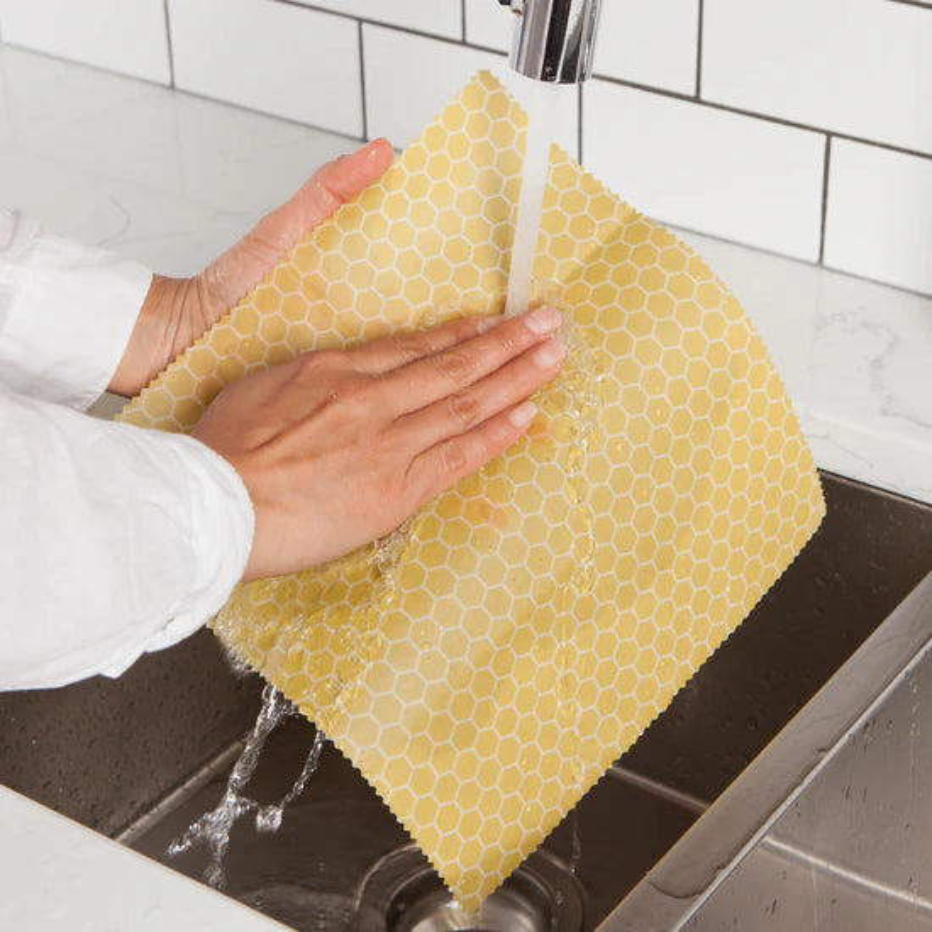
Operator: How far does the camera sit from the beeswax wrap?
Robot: 1.37 metres
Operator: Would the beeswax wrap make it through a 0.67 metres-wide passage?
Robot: yes
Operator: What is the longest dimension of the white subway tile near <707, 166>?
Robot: 0.18 metres
